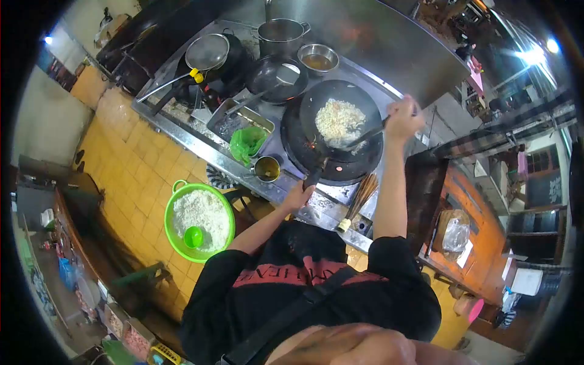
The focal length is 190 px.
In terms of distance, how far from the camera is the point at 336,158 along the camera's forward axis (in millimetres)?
725

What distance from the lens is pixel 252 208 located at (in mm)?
1388

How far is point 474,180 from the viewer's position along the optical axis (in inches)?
79.10

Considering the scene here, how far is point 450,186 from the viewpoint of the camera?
709 mm

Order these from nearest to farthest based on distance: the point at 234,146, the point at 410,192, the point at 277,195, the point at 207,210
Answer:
1. the point at 234,146
2. the point at 277,195
3. the point at 207,210
4. the point at 410,192

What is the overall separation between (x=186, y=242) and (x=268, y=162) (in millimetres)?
560

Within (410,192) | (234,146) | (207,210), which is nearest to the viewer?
(234,146)

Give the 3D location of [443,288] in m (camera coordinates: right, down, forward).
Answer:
(1.647, 1.194, 1.398)

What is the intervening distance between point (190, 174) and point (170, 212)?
0.685 metres

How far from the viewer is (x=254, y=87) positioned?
0.779 metres

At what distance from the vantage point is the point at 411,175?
103.7 cm

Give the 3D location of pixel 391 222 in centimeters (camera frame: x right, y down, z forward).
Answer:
(20.1, 8.3, 36.2)

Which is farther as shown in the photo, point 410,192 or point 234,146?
point 410,192

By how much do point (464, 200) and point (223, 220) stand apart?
4.080 ft

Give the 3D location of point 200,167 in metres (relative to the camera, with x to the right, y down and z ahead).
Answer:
(-0.761, -0.123, 1.318)

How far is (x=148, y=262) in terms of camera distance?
1.131m

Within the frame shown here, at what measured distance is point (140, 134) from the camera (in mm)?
1270

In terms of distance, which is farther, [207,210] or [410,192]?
[410,192]

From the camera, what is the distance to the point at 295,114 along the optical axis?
0.720 m

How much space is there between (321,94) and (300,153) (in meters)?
0.284

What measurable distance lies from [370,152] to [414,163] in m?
0.521

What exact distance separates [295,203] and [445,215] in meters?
0.684
